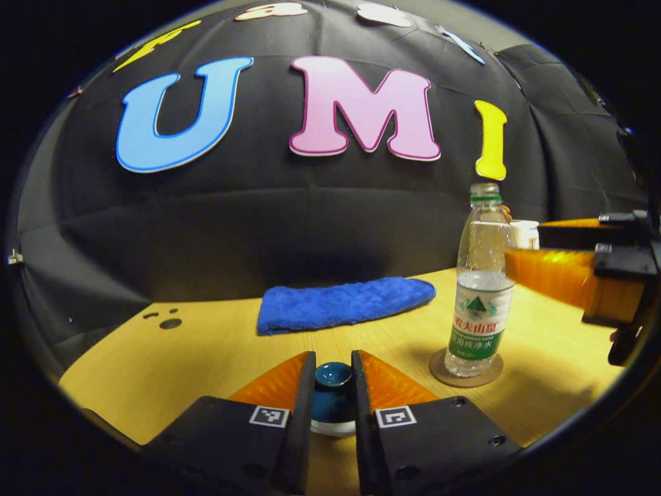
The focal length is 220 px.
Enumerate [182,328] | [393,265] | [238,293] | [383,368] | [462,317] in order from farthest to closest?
1. [393,265]
2. [238,293]
3. [182,328]
4. [462,317]
5. [383,368]

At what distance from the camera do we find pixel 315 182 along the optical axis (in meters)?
0.390

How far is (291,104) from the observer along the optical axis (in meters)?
0.330

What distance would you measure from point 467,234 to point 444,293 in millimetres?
311

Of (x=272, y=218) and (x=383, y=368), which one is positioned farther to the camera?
(x=272, y=218)

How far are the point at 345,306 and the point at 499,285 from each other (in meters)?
0.288

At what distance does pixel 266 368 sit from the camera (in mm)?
231

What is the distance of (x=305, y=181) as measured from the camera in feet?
1.262

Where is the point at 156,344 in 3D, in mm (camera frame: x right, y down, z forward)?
(-292, 182, 249)

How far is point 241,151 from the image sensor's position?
13.22 inches

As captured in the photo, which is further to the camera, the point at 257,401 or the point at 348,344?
the point at 348,344

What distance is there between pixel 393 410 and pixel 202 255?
445mm

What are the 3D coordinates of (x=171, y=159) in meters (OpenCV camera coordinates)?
(-0.287, -0.185, 0.293)

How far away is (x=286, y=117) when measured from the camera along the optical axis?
1.103 ft

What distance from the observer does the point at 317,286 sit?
19.07 inches

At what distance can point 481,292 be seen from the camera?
0.149m

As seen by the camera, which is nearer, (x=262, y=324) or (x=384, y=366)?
(x=384, y=366)

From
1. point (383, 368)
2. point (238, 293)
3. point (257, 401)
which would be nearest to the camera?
point (257, 401)

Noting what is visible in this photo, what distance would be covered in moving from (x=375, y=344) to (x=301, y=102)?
0.484 m

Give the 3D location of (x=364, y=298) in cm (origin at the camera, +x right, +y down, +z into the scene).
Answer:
(6.6, 11.1, 41.3)

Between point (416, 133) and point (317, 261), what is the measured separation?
386 mm

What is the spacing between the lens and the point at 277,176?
36.9 centimetres

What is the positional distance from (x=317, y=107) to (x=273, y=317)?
44.2 centimetres
